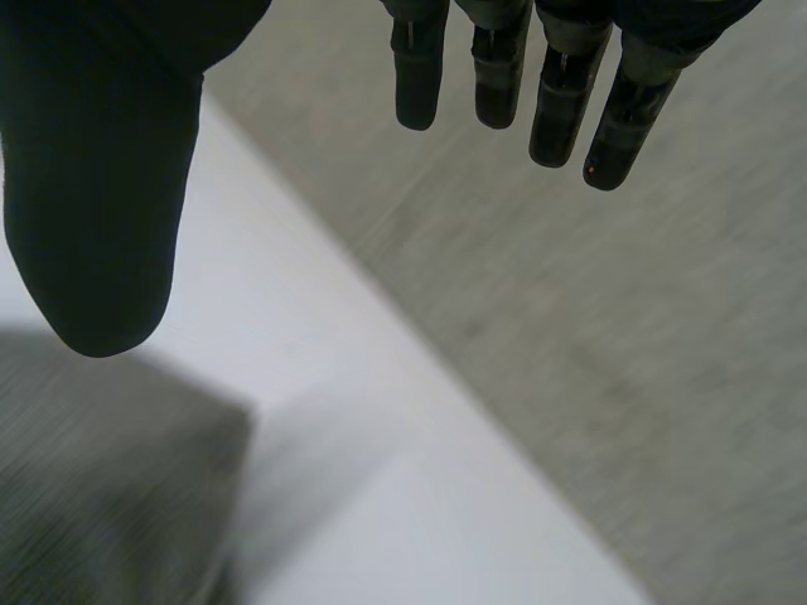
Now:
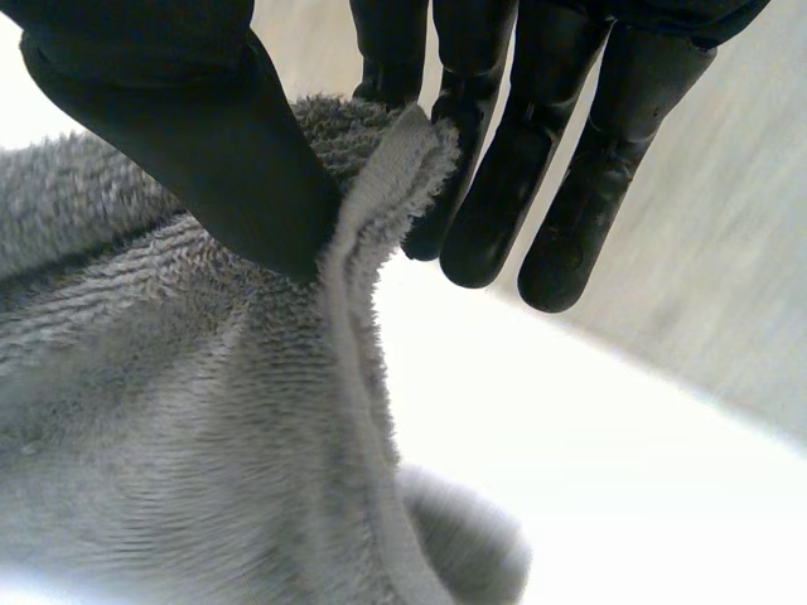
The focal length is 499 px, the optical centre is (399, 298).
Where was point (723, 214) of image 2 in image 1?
[532, 269]
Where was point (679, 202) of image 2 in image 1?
[507, 247]
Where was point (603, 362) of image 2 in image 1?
[405, 350]
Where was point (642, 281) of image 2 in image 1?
[461, 298]
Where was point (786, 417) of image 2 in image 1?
[518, 431]
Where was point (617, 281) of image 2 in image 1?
[444, 291]
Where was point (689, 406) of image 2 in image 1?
[451, 403]
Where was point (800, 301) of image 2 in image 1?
[556, 353]
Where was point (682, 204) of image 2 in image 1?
[509, 250]
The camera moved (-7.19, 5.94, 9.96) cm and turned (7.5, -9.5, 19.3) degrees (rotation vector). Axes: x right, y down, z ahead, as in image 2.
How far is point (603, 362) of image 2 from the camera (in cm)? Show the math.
Same point in image 1: (405, 350)
Lens distortion: small
With the camera's turn undone = (405, 350) rotated by (-7.5, 9.5, -19.3) degrees = (517, 398)
Parallax in x = 517 − 603 = -86 px
Pixels from centre = 517 − 399 = 118 px
Depth = (focal length × move right − pixels from centre × move ahead) ÷ parallax = (499 × (-7.19) − 118 × 9.96) ÷ (-86) = (-3587.81 − 1175.28) ÷ (-86) = -4763.09 ÷ (-86) = 55.4 cm
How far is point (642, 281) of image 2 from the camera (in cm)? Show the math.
Same point in image 1: (461, 298)
Lens distortion: small
With the camera's turn undone = (461, 298) rotated by (-7.5, 9.5, -19.3) degrees = (554, 328)
Parallax in x = 554 − 642 = -88 px
Pixels from centre = 554 − 399 = 155 px
Depth = (focal length × move right − pixels from centre × move ahead) ÷ parallax = (499 × (-7.19) − 155 × 9.96) ÷ (-88) = (-3587.81 − 1543.8) ÷ (-88) = -5131.61 ÷ (-88) = 58.3 cm
